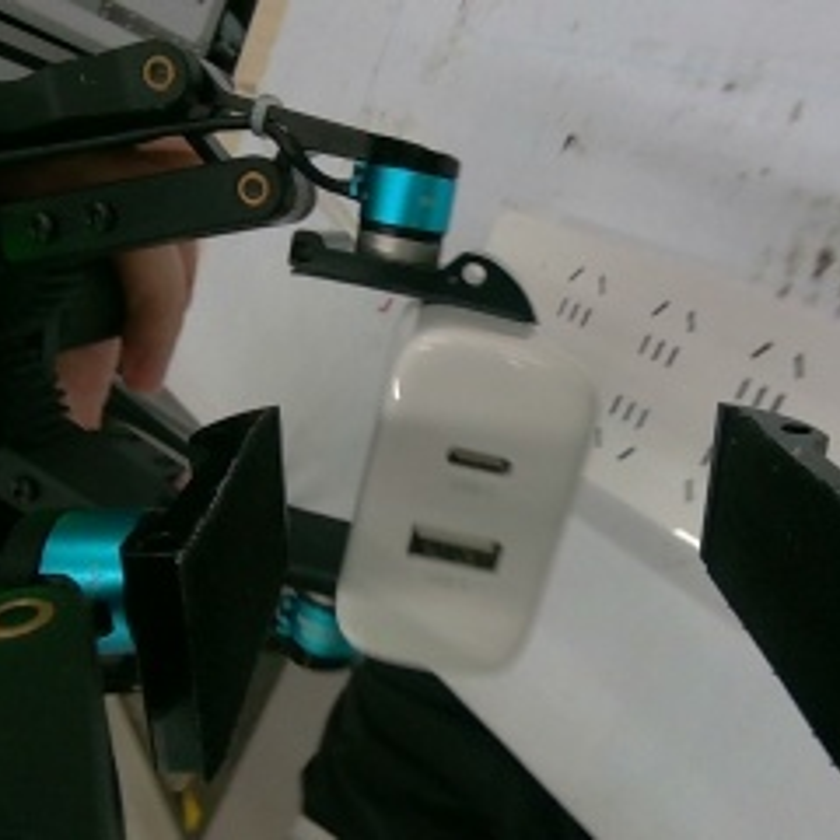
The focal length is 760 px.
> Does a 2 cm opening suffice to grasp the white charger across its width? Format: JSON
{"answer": false}
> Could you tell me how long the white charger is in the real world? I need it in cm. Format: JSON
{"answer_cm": 6.2}
